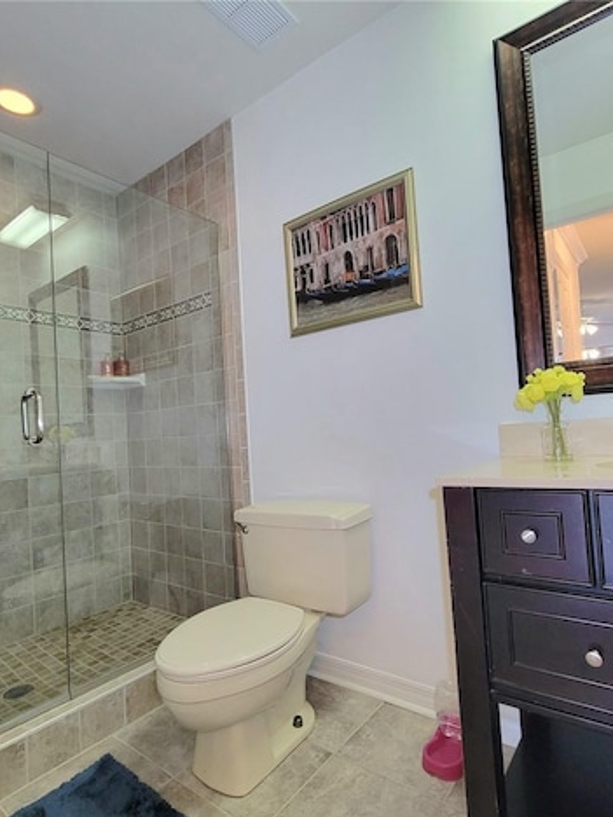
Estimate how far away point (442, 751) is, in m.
1.289
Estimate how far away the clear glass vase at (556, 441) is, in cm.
119.7
